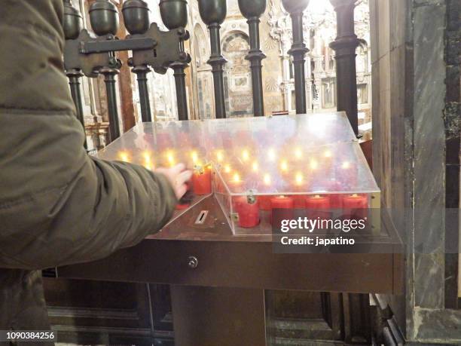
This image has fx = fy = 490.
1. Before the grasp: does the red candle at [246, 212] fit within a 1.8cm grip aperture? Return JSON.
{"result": false}
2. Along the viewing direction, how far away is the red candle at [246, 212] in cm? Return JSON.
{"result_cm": 103.3}
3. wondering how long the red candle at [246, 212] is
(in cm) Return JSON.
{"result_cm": 7.0}
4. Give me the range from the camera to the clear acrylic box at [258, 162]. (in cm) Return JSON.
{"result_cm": 116.9}
